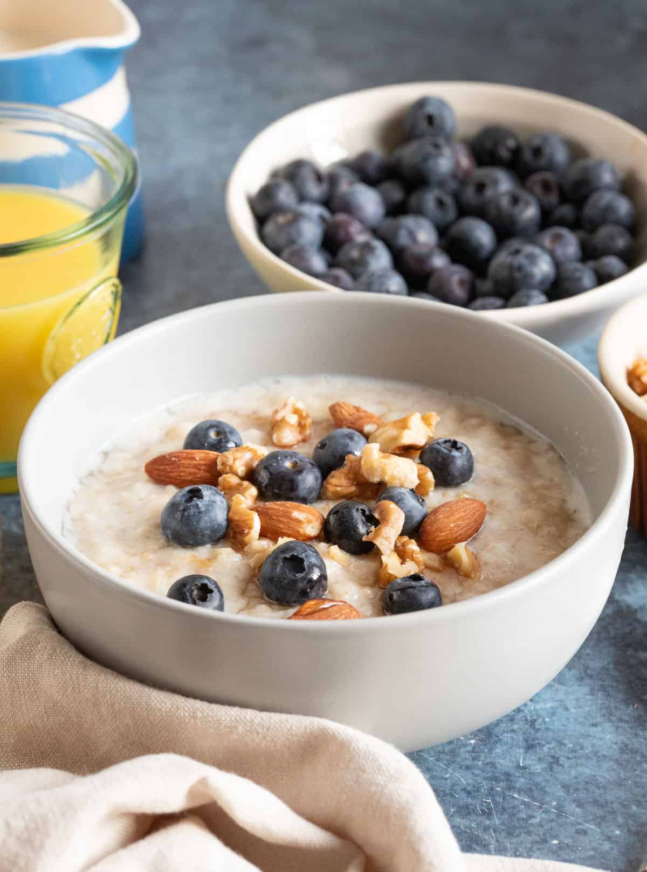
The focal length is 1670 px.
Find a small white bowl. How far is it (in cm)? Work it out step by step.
Pixel: (342, 655)
Opposite edges: (18, 472), (621, 550)
Size in pixels = sqrt((621 - 18)^2 + (550 - 472)^2) = 608 px
Actual size: about 15.1 cm
Depth = focal length * actual size / size in pixels = 1670 * 15.1 / 608 = 41.5 cm
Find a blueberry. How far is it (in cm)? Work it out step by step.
Pixel: (293, 574)
Opposite edges: (259, 583), (325, 566)
Size in pixels = sqrt((325 - 259)^2 + (583 - 566)^2) = 68 px
Actual size: about 1.7 cm
Depth = focal length * actual size / size in pixels = 1670 * 1.7 / 68 = 41.8 cm
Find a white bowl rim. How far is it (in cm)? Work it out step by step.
Pixel: (323, 626)
Opposite edges: (18, 465), (628, 487)
Size in pixels = sqrt((628 - 18)^2 + (487 - 465)^2) = 610 px
Actual size: about 15.0 cm
Depth = focal length * actual size / size in pixels = 1670 * 15.0 / 610 = 41.1 cm
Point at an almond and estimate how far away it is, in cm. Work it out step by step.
Pixel: (184, 468)
Opposite edges: (144, 470), (218, 466)
Size in pixels = sqrt((218 - 144)^2 + (470 - 466)^2) = 74 px
Actual size: about 2.0 cm
Depth = focal length * actual size / size in pixels = 1670 * 2.0 / 74 = 45.1 cm
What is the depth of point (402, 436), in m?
0.462
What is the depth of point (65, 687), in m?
0.407
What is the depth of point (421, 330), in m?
0.500
